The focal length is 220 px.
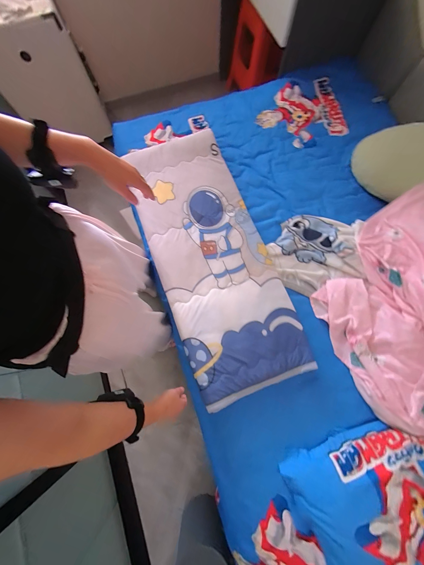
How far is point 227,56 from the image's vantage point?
112.5 centimetres

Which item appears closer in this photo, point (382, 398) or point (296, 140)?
point (382, 398)

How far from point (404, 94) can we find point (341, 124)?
0.217 metres

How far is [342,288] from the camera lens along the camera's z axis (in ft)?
2.359

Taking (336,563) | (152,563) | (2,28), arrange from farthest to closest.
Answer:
(152,563) > (2,28) > (336,563)

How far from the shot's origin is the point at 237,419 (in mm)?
716

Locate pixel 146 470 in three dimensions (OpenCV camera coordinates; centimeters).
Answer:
(-28.9, 83.2, 97.1)

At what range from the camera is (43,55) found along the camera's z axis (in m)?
0.799

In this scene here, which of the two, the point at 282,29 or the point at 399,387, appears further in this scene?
the point at 282,29

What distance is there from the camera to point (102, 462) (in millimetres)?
925

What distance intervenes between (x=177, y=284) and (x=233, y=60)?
3.985 ft

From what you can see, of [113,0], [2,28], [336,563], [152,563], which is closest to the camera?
[336,563]

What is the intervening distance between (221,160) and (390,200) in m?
0.610

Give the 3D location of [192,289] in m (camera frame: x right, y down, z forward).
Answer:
(-0.064, 0.023, 0.721)

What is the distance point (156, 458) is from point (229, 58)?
6.451 ft

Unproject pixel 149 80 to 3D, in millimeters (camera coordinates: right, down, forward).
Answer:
(-382, -1231, 1339)

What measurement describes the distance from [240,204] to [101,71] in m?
1.410

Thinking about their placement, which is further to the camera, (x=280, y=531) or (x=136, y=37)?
(x=136, y=37)

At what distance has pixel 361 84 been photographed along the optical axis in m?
0.866

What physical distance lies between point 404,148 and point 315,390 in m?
0.845

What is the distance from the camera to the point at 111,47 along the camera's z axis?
1234mm

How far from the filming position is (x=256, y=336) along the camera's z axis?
0.676 metres

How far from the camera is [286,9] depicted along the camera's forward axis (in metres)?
0.705
